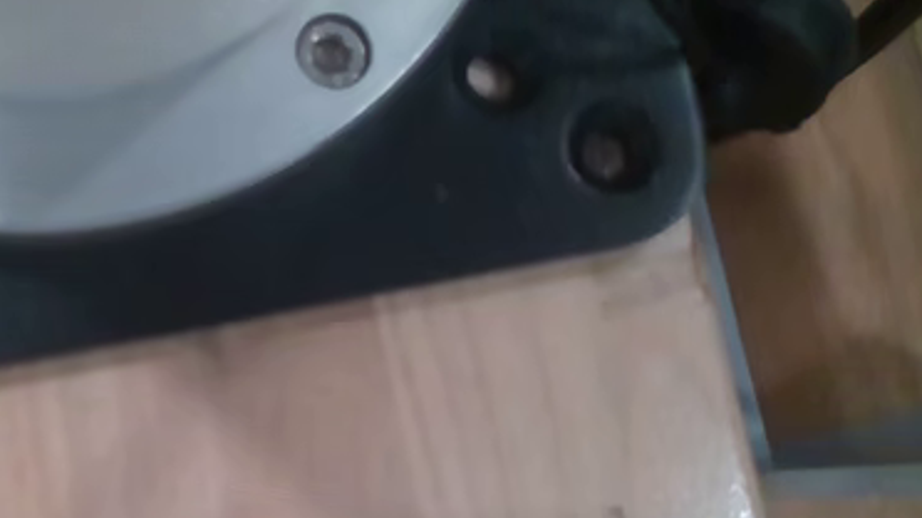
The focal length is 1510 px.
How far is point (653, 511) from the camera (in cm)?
18.9
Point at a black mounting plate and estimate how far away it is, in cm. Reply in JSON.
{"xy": [506, 184], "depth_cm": 18.8}
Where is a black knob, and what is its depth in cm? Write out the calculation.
Pixel: (759, 35)
Edge pixels: (690, 52), (850, 16)
Apparent size = √((850 - 690)² + (52 - 16)²) = 164 px
Physical size ≈ 2.0 cm
Distance = focal length · physical size / apparent size = 1510 · 2.0 / 164 = 18.4 cm
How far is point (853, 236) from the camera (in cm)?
105.3
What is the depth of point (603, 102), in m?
0.191
